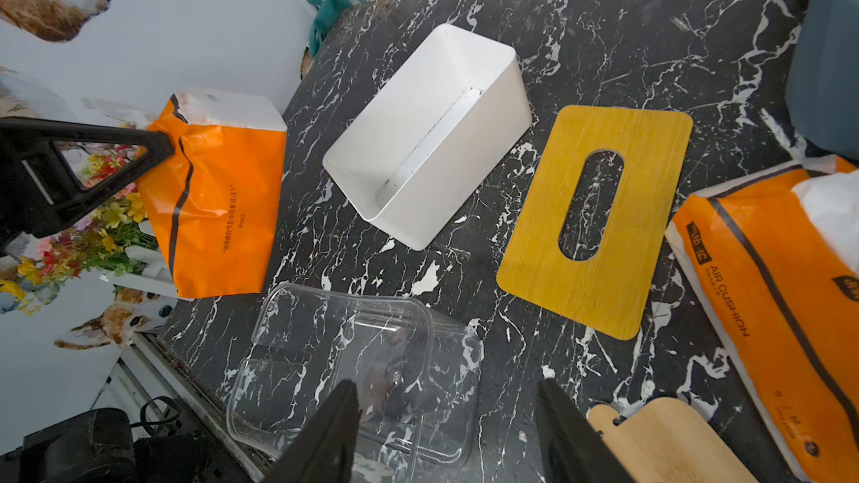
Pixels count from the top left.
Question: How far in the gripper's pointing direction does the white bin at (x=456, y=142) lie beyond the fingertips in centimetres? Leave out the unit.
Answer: 25.6

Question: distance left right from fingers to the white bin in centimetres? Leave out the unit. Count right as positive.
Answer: 0.6

